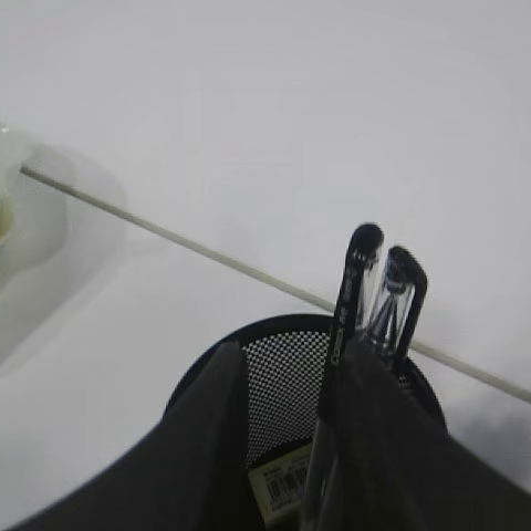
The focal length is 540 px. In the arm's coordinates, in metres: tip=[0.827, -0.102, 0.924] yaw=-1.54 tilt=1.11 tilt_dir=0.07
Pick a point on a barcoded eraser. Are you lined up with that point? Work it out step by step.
Barcoded eraser: at (285, 482)
Where the gripper would land if lowered vertically: (307, 489)
Offset right in the image: about -0.008 m
Offset up in the image: about 0.002 m
Image right, in the arm's axes = (cos(yaw), sin(yaw)) = (cos(-1.54), sin(-1.54)) = (0.031, -1.000)
Image up, in the arm's axes = (-sin(yaw), cos(yaw)) = (1.000, 0.031)
Move = offset right * image right + offset up * image up = -0.008 * (0.031, -1.000) + 0.002 * (1.000, 0.031) = (0.002, 0.008) m
New position = tip + move = (0.827, -0.102) + (0.002, 0.008) = (0.829, -0.094) m
Length of the move = sqrt(0.002^2 + 0.008^2) = 0.008 m
Lined up (within 0.02 m)? 0.008 < 0.02, so yes
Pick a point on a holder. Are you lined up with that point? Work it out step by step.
Holder: at (270, 323)
Where the gripper would land if lowered vertically: (307, 489)
Offset right in the image: about -0.008 m
Offset up in the image: about 0.035 m
Image right, in the arm's axes = (cos(yaw), sin(yaw)) = (cos(-1.54), sin(-1.54)) = (0.031, -1.000)
Image up, in the arm's axes = (-sin(yaw), cos(yaw)) = (1.000, 0.031)
Move = offset right * image right + offset up * image up = -0.008 * (0.031, -1.000) + 0.035 * (1.000, 0.031) = (0.035, 0.009) m
New position = tip + move = (0.827, -0.102) + (0.035, 0.009) = (0.862, -0.093) m
Length of the move = sqrt(0.035^2 + 0.009^2) = 0.036 m
Lined up (within 0.02 m)? 0.036 >= 0.02, so no
